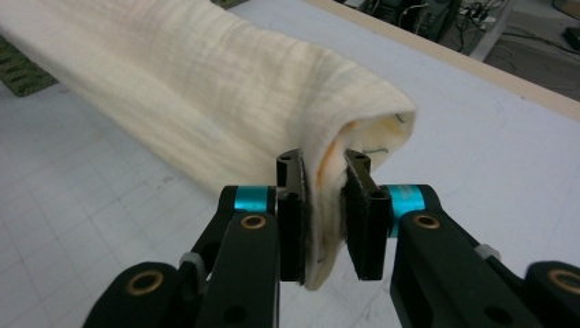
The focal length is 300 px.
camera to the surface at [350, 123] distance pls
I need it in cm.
approx. 10.6 cm

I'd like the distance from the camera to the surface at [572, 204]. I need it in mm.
approx. 246 mm

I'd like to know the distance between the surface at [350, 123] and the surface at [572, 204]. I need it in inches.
approx. 10.2 in

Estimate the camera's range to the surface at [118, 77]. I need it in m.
approx. 0.149 m

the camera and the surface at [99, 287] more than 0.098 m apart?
yes

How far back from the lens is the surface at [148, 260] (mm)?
approx. 212 mm

